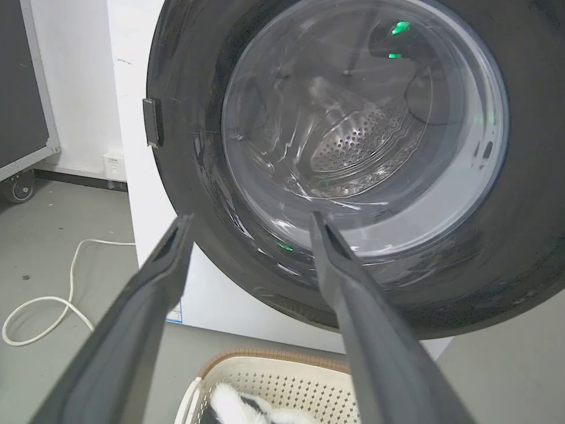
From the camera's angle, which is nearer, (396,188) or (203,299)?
(396,188)

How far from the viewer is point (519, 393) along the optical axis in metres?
0.622

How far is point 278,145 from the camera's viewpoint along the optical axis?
0.428m

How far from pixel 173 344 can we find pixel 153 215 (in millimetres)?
304

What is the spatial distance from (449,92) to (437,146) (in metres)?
0.071

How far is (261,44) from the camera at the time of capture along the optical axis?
344 millimetres

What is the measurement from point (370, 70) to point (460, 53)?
99 millimetres

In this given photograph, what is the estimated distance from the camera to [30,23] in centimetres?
77.7

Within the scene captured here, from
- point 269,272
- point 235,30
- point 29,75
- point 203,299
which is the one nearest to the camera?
point 235,30

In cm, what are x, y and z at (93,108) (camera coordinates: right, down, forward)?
(-66.2, -36.1, 93.4)

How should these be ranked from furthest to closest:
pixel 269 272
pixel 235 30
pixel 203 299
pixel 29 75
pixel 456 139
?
pixel 29 75 > pixel 203 299 > pixel 269 272 > pixel 456 139 > pixel 235 30

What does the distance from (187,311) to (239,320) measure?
109mm

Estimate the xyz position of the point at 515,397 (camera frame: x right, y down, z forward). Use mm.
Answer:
(483, 385, 612)

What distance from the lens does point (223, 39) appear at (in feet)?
1.063

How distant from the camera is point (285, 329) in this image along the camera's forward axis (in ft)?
1.916

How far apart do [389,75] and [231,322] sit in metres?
0.515

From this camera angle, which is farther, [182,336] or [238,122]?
[182,336]

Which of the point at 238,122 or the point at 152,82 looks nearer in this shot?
the point at 152,82

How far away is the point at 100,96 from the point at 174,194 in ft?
2.555

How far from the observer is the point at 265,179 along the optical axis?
45.0 cm

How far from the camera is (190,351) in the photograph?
585 mm

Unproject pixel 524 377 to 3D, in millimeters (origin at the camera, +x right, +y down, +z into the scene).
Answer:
(534, 367, 655)

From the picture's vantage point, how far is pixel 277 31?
337mm
